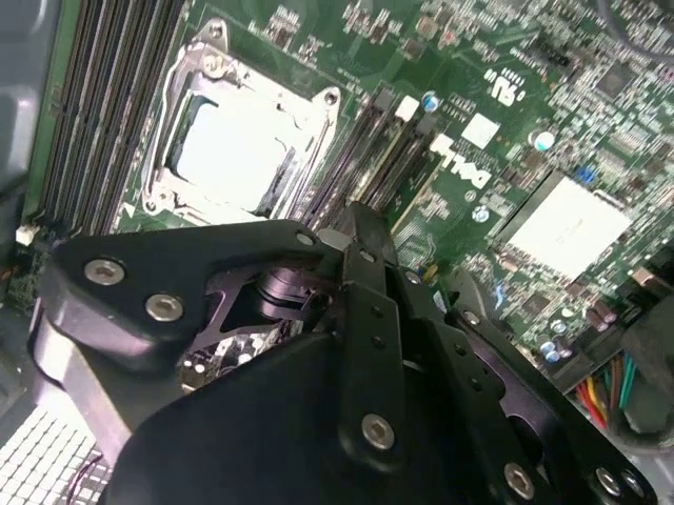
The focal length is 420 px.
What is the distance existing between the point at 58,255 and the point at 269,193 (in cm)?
13.9

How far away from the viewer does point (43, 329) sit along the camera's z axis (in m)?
0.07

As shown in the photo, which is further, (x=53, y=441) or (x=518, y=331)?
(x=53, y=441)

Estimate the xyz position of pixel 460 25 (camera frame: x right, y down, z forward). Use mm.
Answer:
(52, -93, 171)

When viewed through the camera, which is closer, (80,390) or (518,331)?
(80,390)

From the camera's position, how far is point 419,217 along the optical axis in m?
0.21

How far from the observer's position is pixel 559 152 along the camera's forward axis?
19.3cm

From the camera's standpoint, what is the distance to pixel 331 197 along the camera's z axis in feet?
0.69

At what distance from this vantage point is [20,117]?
0.20m

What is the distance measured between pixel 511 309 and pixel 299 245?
0.554 feet

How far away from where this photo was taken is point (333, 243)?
13.7cm

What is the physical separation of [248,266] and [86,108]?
0.496 ft

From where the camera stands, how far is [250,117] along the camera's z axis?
188mm

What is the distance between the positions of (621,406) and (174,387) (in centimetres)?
22.8

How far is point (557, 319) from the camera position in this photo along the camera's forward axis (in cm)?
23.9

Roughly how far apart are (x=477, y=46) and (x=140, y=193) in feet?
0.58

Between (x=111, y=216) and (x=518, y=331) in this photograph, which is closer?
(x=111, y=216)

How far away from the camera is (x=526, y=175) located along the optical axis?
0.20 metres

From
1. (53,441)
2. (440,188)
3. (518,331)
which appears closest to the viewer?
(440,188)

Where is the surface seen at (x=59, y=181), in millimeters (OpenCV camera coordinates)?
(-143, -35, 214)

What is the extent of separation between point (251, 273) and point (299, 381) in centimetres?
3.6

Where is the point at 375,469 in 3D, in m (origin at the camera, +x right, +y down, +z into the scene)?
(0.006, 0.032, 0.060)

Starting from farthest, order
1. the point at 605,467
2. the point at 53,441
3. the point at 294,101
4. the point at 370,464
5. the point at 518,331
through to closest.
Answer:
the point at 53,441
the point at 518,331
the point at 294,101
the point at 605,467
the point at 370,464
